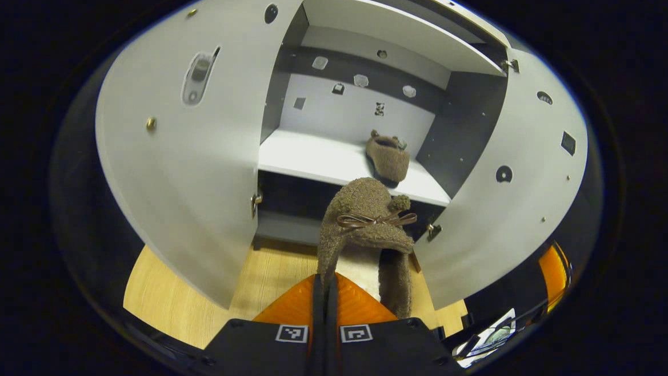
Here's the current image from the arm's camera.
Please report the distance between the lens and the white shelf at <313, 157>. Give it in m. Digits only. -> 0.375
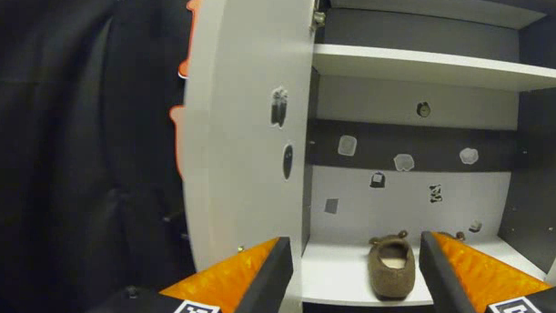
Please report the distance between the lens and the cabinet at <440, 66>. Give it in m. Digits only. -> 0.368
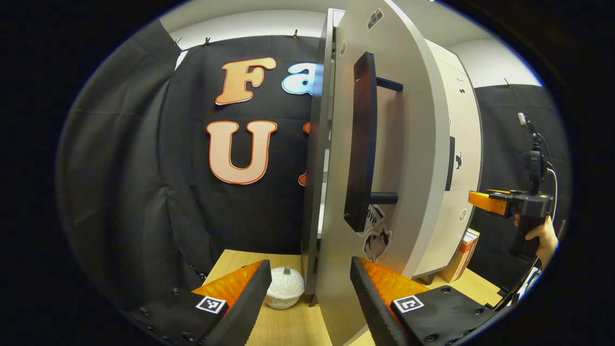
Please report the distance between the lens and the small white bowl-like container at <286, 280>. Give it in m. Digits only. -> 0.349
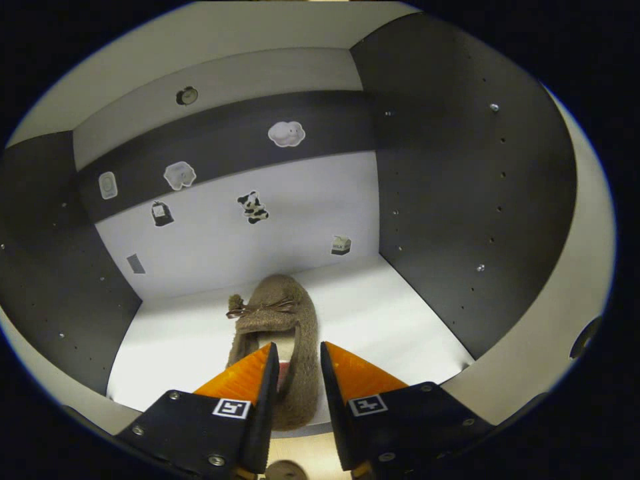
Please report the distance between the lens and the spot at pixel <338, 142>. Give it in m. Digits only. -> 0.291
